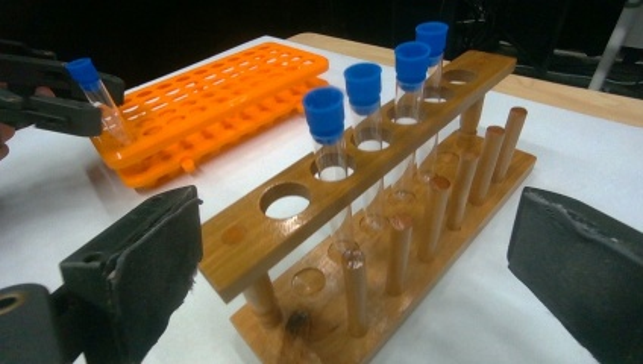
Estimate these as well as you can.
<question>If a grayscale depth render shows close things white and distant things black, which would be whiter, the blue cap @ (322, 99) or the blue-capped tube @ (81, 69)?</question>
<answer>the blue cap</answer>
<question>Suppose a tracker confused the two and placed the blue cap @ (322, 99) at the blue-capped tube's location. In the image, is its error toward the right or left?</question>
<answer>left</answer>
<question>With one ping from a sonar on the camera, would it pick up the echo off the blue-capped tube after the one off the blue cap @ (322, 99)?</question>
<answer>yes</answer>
<question>Is the orange rack @ (197, 111) closer to the image's right edge than to its left edge?</question>
<answer>no</answer>
<question>In a horizontally mirrored copy of this shot, the blue-capped tube sits on which side of the blue cap @ (322, 99), right or left?</question>
<answer>right</answer>
<question>Would nudging the camera rightward bring the orange rack @ (197, 111) closer to the middle of the view?</question>
<answer>no</answer>
